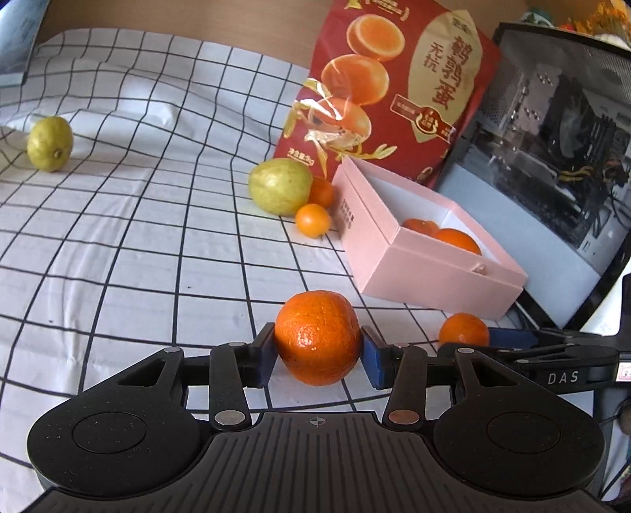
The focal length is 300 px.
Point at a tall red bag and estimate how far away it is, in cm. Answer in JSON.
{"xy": [394, 91], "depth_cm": 33.6}
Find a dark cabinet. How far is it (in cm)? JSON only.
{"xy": [552, 157], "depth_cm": 29.8}
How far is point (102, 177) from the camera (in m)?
0.236
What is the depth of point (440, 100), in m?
0.347
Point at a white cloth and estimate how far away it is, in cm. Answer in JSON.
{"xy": [138, 236], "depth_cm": 19.4}
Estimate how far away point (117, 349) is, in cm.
12.1
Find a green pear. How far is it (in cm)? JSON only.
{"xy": [279, 184], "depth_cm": 27.1}
